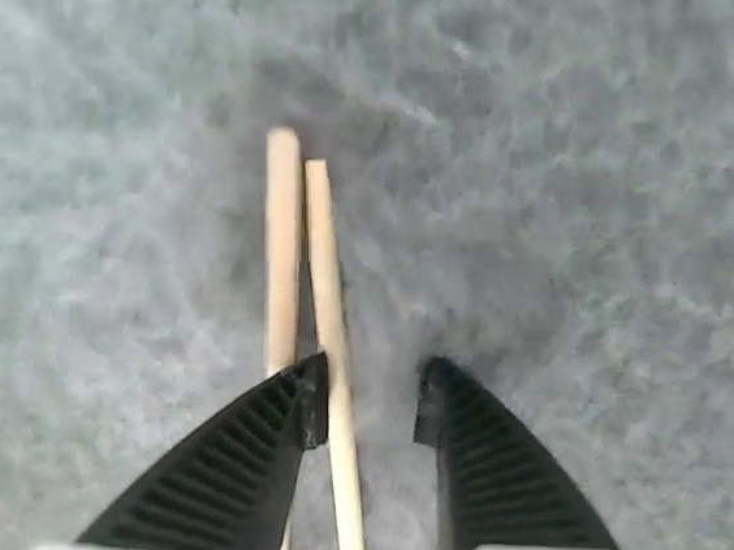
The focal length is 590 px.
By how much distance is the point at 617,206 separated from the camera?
0.107 metres

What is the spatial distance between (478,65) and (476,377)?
0.060 meters

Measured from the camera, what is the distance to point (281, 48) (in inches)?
4.15

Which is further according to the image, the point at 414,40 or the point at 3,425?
the point at 3,425

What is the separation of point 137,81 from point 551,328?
0.092 meters

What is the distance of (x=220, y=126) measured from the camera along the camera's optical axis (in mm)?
111

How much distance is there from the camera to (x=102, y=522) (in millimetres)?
81

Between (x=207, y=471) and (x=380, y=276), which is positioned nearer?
(x=207, y=471)

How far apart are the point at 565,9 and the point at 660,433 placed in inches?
3.25

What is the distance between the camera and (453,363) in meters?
0.120

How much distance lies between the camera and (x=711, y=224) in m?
0.106

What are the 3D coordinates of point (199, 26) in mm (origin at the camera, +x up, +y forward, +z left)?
(45, 106, 30)

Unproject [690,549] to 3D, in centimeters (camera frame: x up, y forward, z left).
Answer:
(-5.9, 12.8, -6.9)

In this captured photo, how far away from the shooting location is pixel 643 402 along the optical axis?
11.8 centimetres

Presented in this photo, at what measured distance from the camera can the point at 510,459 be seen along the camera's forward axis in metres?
0.095

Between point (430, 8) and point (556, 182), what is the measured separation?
3.7cm

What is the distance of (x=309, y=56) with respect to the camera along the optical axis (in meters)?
0.105

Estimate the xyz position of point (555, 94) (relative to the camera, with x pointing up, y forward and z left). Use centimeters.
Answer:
(3.1, 10.2, -3.2)

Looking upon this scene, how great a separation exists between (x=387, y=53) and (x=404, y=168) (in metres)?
0.020

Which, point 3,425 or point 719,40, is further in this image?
point 3,425
